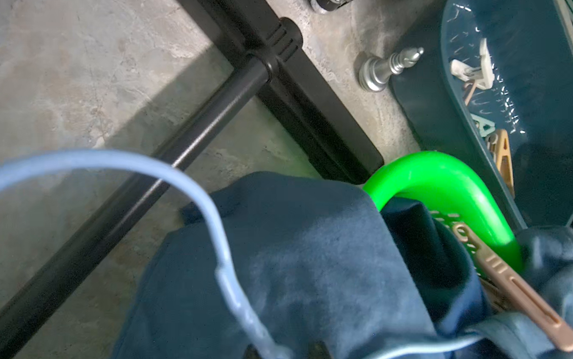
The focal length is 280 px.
| nearer to lens (the blue t-shirt at pixel (321, 274) / the surface at (280, 66)) | the blue t-shirt at pixel (321, 274) |
| measured depth of the green basket at pixel (440, 176) | 0.17 m |
| farthest of the surface at (316, 24) and the tan clothespin at pixel (519, 295) | the surface at (316, 24) |
| farther item, the surface at (347, 282) vs the surface at (266, 338) | the surface at (347, 282) |
| estimated depth of the surface at (106, 239) | 0.15 m |
